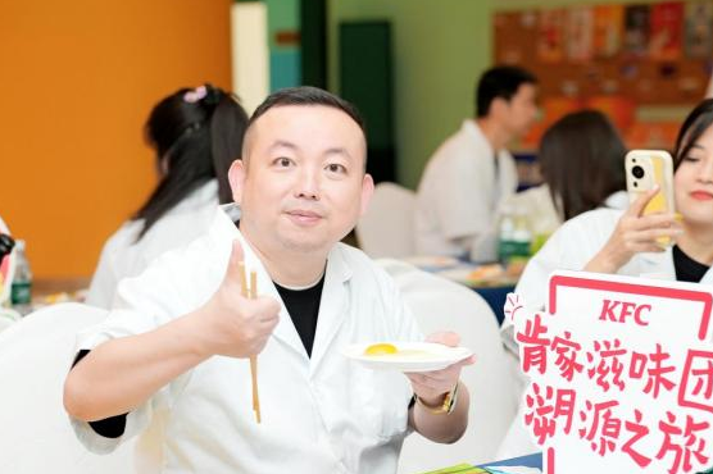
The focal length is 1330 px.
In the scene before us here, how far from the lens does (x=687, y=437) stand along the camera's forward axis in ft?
5.49

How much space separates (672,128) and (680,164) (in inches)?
241

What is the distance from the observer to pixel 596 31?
9.24 metres

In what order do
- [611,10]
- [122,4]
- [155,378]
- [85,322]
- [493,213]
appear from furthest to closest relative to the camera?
[611,10]
[493,213]
[122,4]
[85,322]
[155,378]

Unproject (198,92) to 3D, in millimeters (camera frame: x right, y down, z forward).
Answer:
(-456, -415, 3829)

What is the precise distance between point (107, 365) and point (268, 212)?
358 millimetres

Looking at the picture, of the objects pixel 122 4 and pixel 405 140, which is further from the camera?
pixel 405 140

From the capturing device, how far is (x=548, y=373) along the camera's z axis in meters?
1.85

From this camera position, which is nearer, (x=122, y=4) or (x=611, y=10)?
(x=122, y=4)

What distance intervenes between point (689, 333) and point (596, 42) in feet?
25.6

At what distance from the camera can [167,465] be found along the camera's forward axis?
2.15 metres

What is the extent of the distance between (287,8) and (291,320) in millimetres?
8434

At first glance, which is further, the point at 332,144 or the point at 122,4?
the point at 122,4

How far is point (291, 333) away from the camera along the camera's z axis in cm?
215

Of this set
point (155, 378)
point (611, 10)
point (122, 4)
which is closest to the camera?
point (155, 378)

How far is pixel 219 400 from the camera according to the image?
82.4 inches

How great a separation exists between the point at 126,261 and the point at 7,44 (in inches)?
72.5

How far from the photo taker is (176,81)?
5.52m

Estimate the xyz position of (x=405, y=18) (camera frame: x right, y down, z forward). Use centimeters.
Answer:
(39, -171, 1042)

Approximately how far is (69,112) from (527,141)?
16.3 ft

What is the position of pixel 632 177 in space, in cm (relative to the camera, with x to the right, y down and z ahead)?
(61, -13, 294)

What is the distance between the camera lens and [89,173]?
215 inches

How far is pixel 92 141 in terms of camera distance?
17.8 ft
